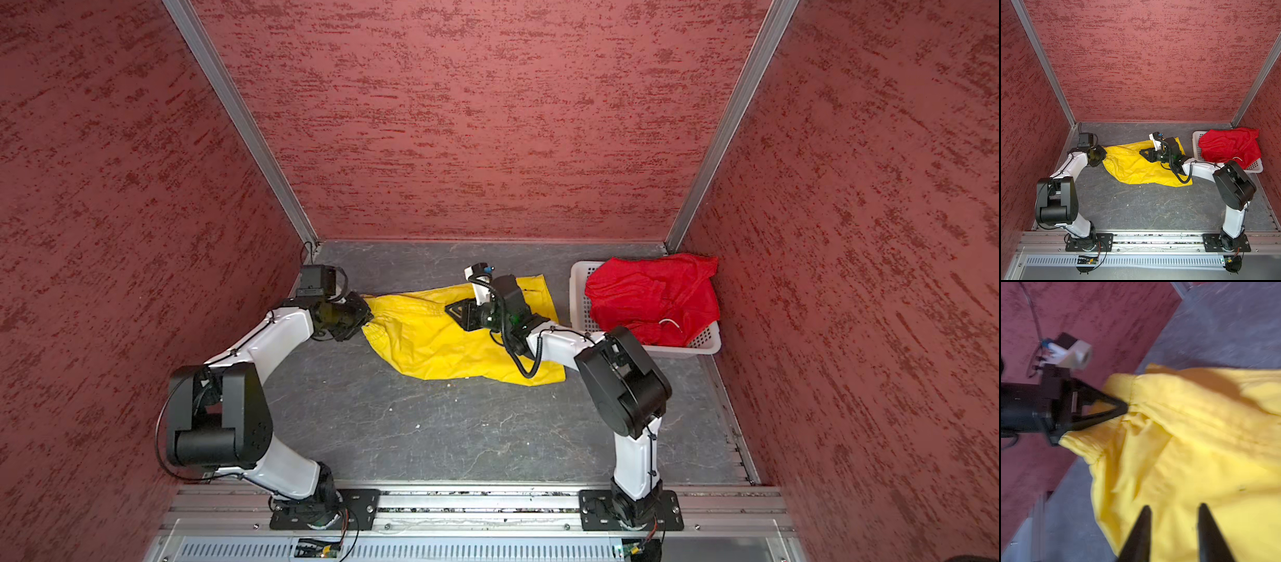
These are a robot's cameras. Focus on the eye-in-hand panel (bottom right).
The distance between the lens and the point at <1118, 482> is 0.280 metres.
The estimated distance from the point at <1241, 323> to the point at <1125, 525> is 0.360 metres.
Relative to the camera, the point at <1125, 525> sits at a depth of 0.280 metres.
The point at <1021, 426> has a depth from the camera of 0.247 metres.
